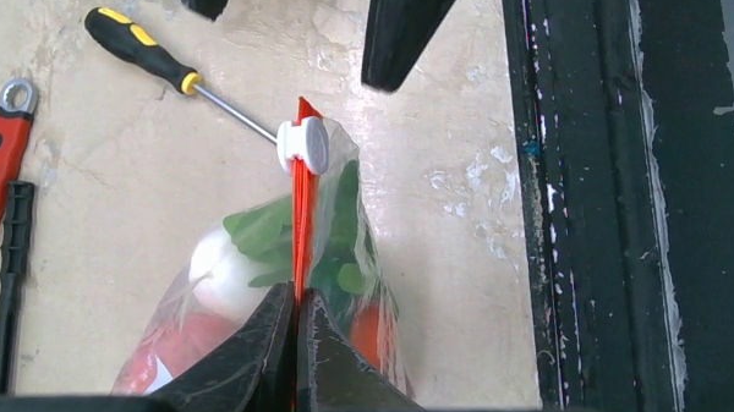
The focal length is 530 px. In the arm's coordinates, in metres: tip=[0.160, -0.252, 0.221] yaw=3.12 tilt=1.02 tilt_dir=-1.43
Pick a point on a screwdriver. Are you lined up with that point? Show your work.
Screwdriver: pixel (122, 37)
Spot straight below the gripper: (343, 297)
Gap right in the image ≈ -0.192 m
Gap up in the image ≈ 0.189 m
Image right, in the arm's axes = (cos(yaw), sin(yaw)) = (cos(3.12), sin(3.12)) = (-1.000, 0.022)
Image up, in the arm's axes = (-sin(yaw), cos(yaw)) = (-0.022, -1.000)
Move = gap right × image right + gap up × image up = -0.192 × (-1.000, 0.022) + 0.189 × (-0.022, -1.000) = (0.188, -0.193) m
Target = tip + move = (0.160, -0.252) + (0.188, -0.193) = (0.348, -0.445) m
Distance to move = √(0.188² + (-0.193)²) = 0.269 m
Lined up (within 0.02 m)? 0.269 ≥ 0.02, so no
